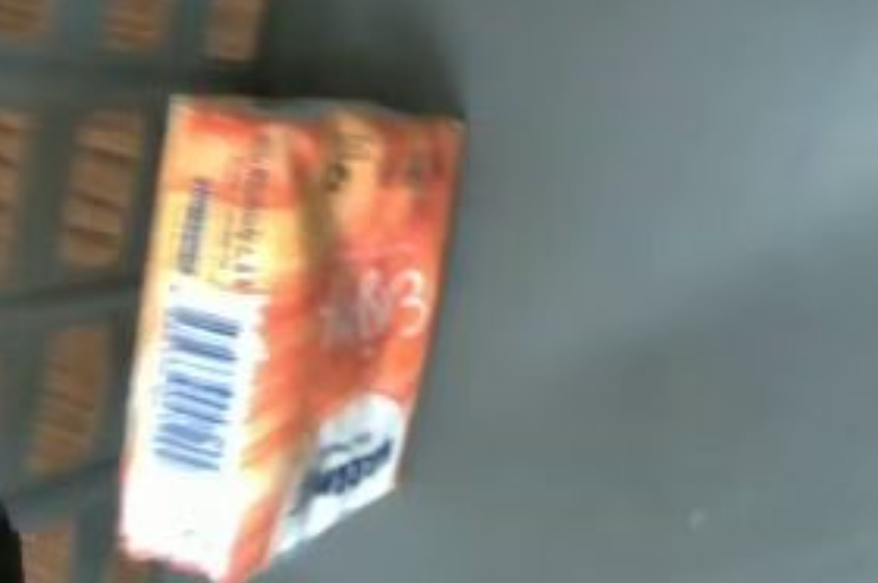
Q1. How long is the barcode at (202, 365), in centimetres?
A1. I'd guess 2.7 cm.

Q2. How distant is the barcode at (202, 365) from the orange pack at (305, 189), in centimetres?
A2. I get 3.1 cm.

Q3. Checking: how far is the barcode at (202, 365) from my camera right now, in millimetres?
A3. The barcode at (202, 365) sits about 157 mm away.

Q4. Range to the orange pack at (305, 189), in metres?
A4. Looks like 0.158 m.

